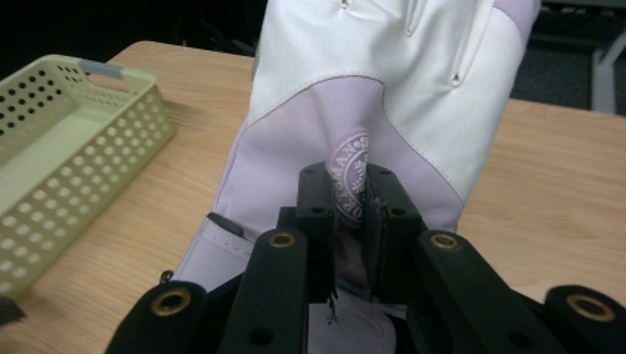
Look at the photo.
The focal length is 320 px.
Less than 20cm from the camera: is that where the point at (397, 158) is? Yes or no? yes
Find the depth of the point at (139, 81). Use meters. 0.392
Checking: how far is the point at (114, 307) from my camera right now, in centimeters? 29.2
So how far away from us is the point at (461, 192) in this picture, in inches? 5.3
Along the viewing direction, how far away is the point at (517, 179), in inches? 13.4
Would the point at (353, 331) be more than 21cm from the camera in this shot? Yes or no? no
